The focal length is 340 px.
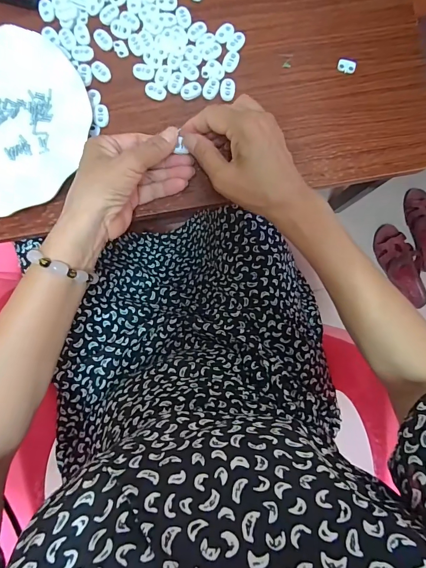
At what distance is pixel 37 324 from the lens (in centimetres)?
27.9

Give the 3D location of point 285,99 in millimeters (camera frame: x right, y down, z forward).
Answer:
(78, -199, 370)

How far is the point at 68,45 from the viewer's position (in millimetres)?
363

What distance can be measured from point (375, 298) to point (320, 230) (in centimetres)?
8.1

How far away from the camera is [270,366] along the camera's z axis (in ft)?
1.338

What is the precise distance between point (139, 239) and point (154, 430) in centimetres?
38.1

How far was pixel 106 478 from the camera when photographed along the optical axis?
21.2cm

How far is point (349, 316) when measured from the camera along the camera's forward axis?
332 mm

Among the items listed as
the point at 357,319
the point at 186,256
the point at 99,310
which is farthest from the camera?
the point at 186,256

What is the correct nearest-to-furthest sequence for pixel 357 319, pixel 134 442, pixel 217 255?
1. pixel 134 442
2. pixel 357 319
3. pixel 217 255

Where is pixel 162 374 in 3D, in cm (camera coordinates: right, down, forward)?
(-6.0, 10.9, 41.3)

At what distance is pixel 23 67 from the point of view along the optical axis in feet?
1.154

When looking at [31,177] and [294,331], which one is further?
[294,331]

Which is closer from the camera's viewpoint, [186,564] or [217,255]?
[186,564]

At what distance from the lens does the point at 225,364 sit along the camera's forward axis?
0.425 m

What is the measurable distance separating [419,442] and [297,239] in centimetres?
18.4

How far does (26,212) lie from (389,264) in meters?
0.820

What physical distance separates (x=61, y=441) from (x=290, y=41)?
0.550 meters

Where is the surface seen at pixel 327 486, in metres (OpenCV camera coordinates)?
(0.067, 0.118, 0.200)

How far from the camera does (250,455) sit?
8.56 inches

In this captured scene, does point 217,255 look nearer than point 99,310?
No

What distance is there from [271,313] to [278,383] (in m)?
0.103

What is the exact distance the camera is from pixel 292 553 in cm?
17.8
